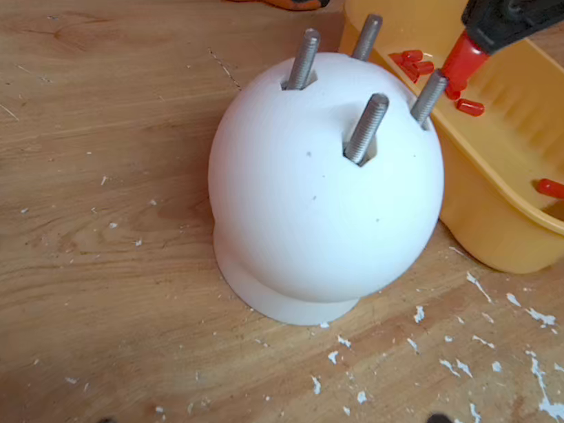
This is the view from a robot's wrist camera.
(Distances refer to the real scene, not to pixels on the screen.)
Between point [559, 18] and point [365, 121], the distance is 84 millimetres.
Comparing point [559, 18] with point [408, 52], the nearer to the camera is point [559, 18].
Between point [324, 237] and point [113, 363], the object deeper in the scene is point [113, 363].
Point [512, 167] is at a depth of 391 millimetres.
As far as I can tell, point [463, 144] is 284 millimetres from the camera.
Relative to the camera, point [365, 121] sits at a depth of 172 millimetres.
